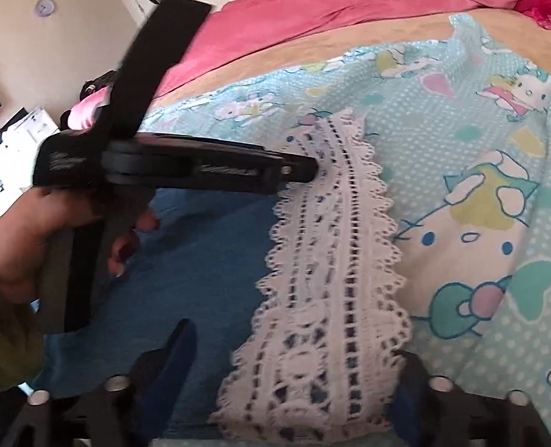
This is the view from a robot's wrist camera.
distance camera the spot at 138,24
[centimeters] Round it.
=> Roughly 270 cm.
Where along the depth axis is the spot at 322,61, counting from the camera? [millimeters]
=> Roughly 405 mm.
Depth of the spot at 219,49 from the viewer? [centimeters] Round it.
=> I'd estimate 68 cm.
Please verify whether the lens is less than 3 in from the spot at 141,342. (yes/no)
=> no
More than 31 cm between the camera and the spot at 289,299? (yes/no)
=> no
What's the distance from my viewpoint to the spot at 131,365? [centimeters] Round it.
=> Approximately 14 cm.
